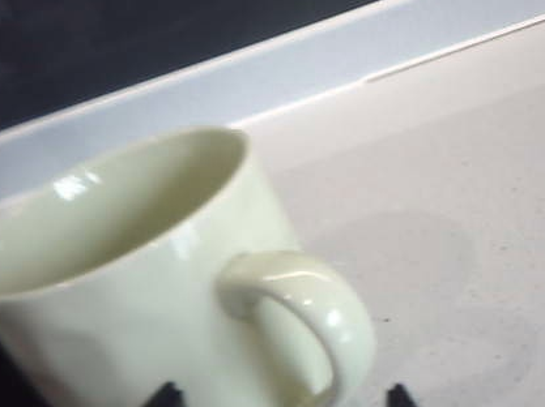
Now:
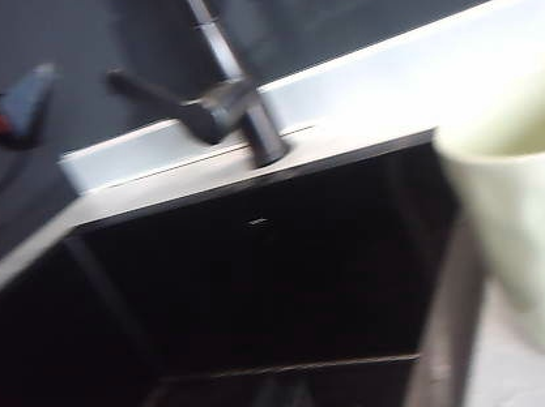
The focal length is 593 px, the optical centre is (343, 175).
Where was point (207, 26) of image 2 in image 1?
out of view
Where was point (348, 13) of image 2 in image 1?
[12, 82]
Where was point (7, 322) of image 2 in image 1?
out of view
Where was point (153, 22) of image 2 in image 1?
out of view
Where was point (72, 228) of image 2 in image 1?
out of view
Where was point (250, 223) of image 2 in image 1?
out of view
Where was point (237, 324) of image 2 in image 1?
out of view
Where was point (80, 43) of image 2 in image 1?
out of view
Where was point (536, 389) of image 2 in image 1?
out of view
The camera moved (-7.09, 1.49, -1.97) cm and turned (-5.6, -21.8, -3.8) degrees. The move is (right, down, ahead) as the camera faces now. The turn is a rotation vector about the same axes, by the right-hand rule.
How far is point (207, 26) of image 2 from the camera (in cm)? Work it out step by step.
Same point in image 1: out of view, so can't triangulate
Estimated depth: about 54.4 cm
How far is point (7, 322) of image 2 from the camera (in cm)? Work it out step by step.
Same point in image 1: out of view, so can't triangulate
Estimated depth: about 56.8 cm
